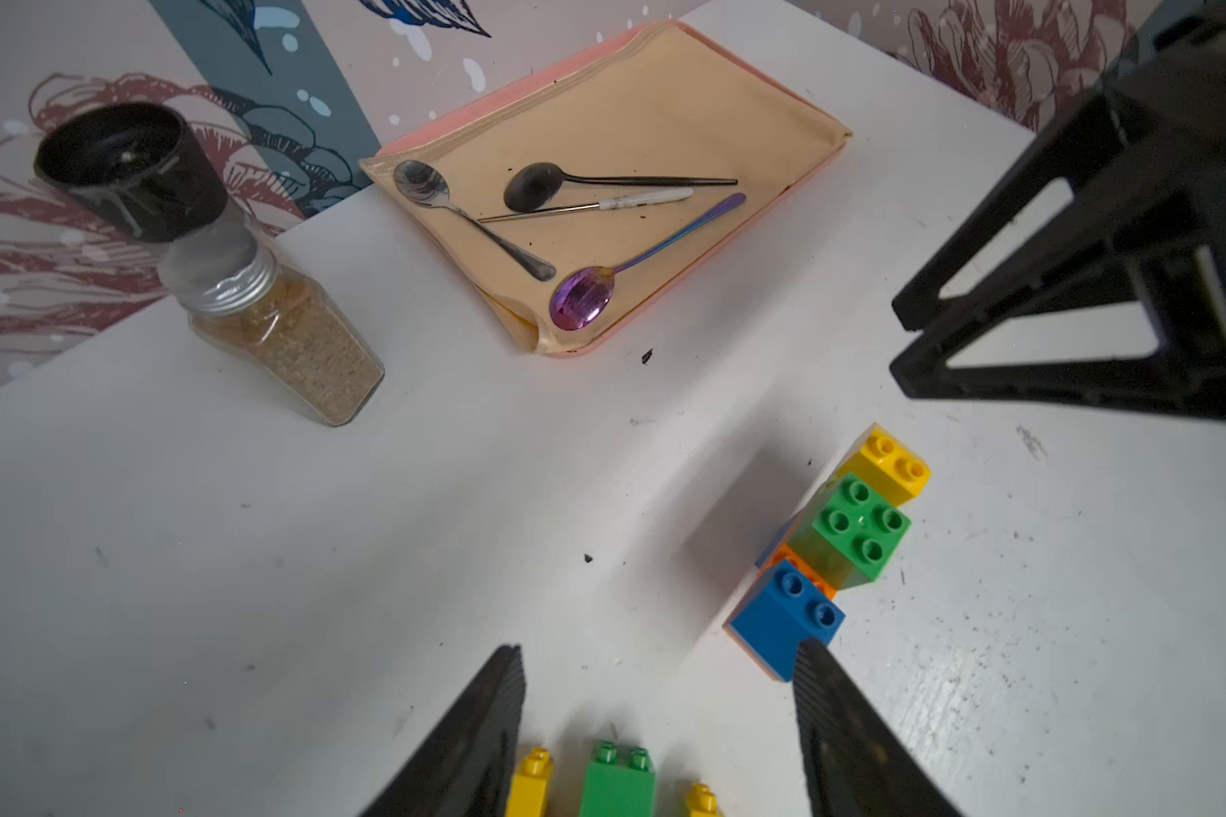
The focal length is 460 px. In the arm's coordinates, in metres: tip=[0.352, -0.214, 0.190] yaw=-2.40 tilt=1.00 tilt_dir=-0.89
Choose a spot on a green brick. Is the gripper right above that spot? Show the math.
Green brick: at (844, 538)
Spot straight below the gripper: (623, 677)
Gap right in the image ≈ 0.086 m
Gap up in the image ≈ 0.046 m
Image right, in the arm's axes = (cos(yaw), sin(yaw)) = (cos(-2.40), sin(-2.40)) = (-0.737, -0.675)
Image up, in the arm's axes = (-sin(yaw), cos(yaw)) = (0.675, -0.737)
Move = gap right × image right + gap up × image up = 0.086 × (-0.737, -0.675) + 0.046 × (0.675, -0.737) = (-0.032, -0.092) m
Target = tip + move = (0.352, -0.214) + (-0.032, -0.092) = (0.320, -0.306) m
Distance to move = √((-0.032)² + (-0.092)²) = 0.097 m
Lined up (within 0.02 m)? 0.097 ≥ 0.02, so no
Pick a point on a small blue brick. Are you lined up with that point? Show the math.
Small blue brick: at (785, 612)
Spot straight below the gripper: (623, 677)
Gap right in the image ≈ 0.061 m
Gap up in the image ≈ 0.020 m
Image right, in the arm's axes = (cos(yaw), sin(yaw)) = (cos(-2.40), sin(-2.40)) = (-0.737, -0.675)
Image up, in the arm's axes = (-sin(yaw), cos(yaw)) = (0.675, -0.737)
Move = gap right × image right + gap up × image up = 0.061 × (-0.737, -0.675) + 0.020 × (0.675, -0.737) = (-0.031, -0.056) m
Target = tip + move = (0.352, -0.214) + (-0.031, -0.056) = (0.321, -0.270) m
Distance to move = √((-0.031)² + (-0.056)²) = 0.064 m
Lined up (within 0.02 m)? 0.064 ≥ 0.02, so no
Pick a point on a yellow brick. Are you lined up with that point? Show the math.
Yellow brick: at (885, 465)
Spot straight below the gripper: (623, 677)
Gap right in the image ≈ 0.118 m
Gap up in the image ≈ 0.080 m
Image right, in the arm's axes = (cos(yaw), sin(yaw)) = (cos(-2.40), sin(-2.40)) = (-0.737, -0.675)
Image up, in the arm's axes = (-sin(yaw), cos(yaw)) = (0.675, -0.737)
Move = gap right × image right + gap up × image up = 0.118 × (-0.737, -0.675) + 0.080 × (0.675, -0.737) = (-0.033, -0.139) m
Target = tip + move = (0.352, -0.214) + (-0.033, -0.139) = (0.319, -0.353) m
Distance to move = √((-0.033)² + (-0.139)²) = 0.143 m
Lined up (within 0.02 m)? 0.143 ≥ 0.02, so no
